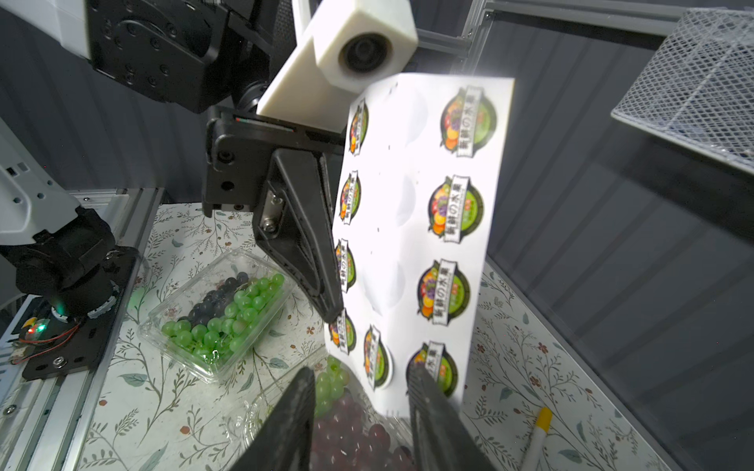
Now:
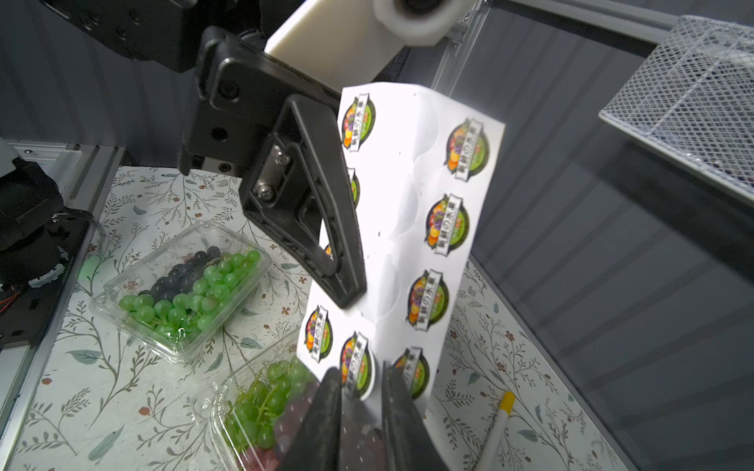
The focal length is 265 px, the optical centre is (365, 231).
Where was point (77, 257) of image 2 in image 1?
[126, 289]
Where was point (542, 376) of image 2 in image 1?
[582, 391]
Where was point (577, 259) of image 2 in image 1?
[609, 262]
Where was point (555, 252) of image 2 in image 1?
[584, 257]
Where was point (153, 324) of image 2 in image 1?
[191, 348]
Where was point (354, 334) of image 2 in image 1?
moved
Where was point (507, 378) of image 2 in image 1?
[543, 393]
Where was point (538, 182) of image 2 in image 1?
[558, 185]
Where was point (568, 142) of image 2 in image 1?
[585, 143]
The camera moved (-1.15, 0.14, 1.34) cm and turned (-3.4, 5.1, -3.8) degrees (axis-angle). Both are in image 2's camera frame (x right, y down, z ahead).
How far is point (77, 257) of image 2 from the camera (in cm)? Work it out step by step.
In image 1: (126, 289)
Lens distortion: small
With the camera's turn undone = (126, 289) rotated by (3.4, -5.1, 3.8) degrees = (79, 259)
Parallax in x = 79 - 77 = 2 px, too small to triangulate
Depth by eye ≈ 37.6 cm
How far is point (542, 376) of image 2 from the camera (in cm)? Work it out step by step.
In image 1: (582, 391)
Lens distortion: small, but non-square pixels can throw off triangulation
Depth by eye ≈ 46.5 cm
